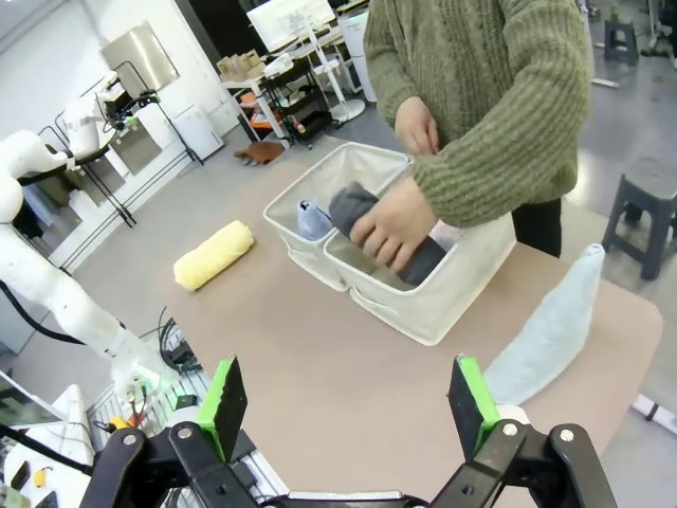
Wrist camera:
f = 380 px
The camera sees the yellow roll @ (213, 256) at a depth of 3 feet.
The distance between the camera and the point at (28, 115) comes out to 10 feet.
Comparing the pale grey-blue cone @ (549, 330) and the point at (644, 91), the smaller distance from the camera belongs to the pale grey-blue cone @ (549, 330).
